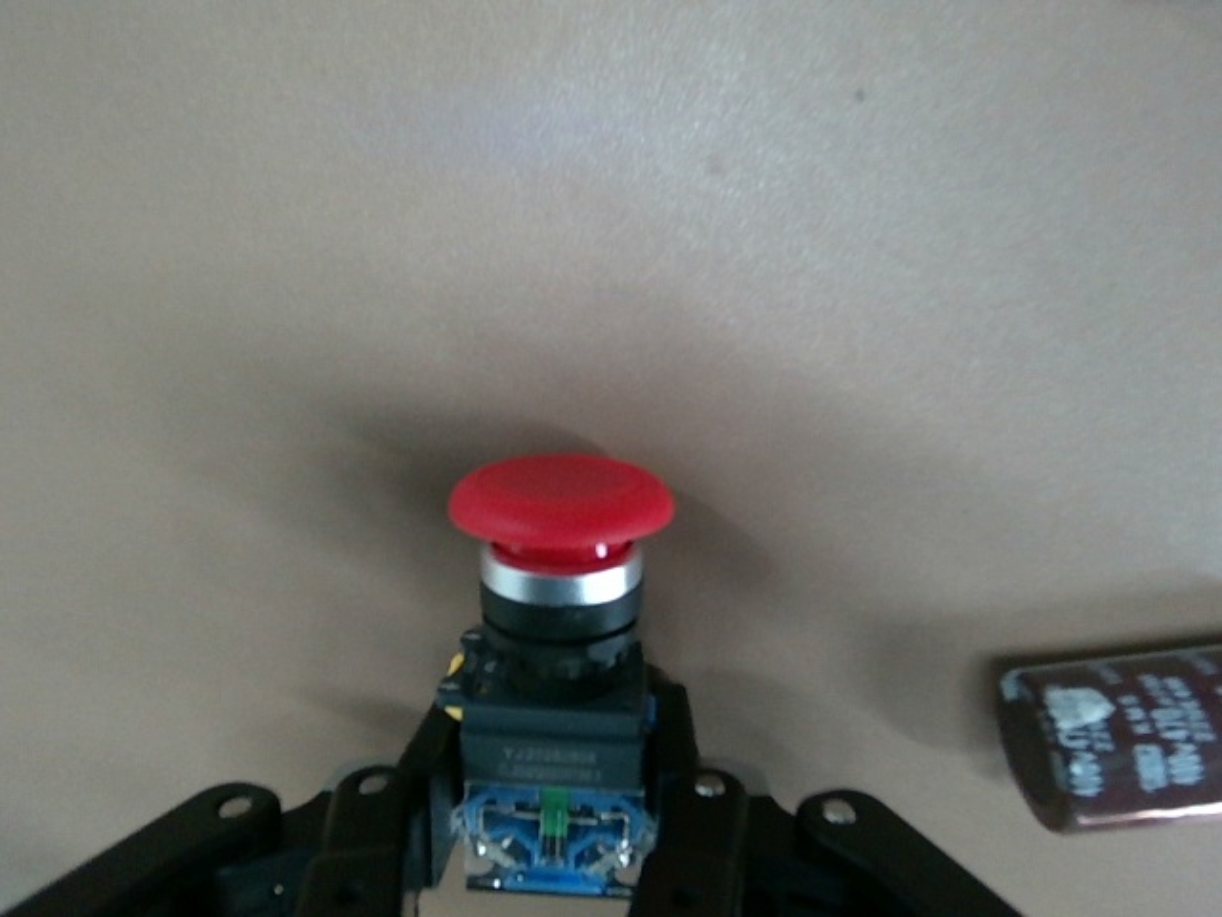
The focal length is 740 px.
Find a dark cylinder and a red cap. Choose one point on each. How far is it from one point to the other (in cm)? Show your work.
Dark cylinder: pixel (1127, 736), depth ≈ 12.9 cm
Red cap: pixel (562, 501), depth ≈ 12.3 cm
Gap in the image plane ≈ 10.7 cm
Depth gap = 12.9 − 12.3 = 0.6 cm
Distance = √(gap in the image plane² + depth gap²) = √(10.7² + 0.6²) = 10.7 cm
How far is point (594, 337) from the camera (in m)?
0.141
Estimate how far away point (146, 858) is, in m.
0.100
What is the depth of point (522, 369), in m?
0.143
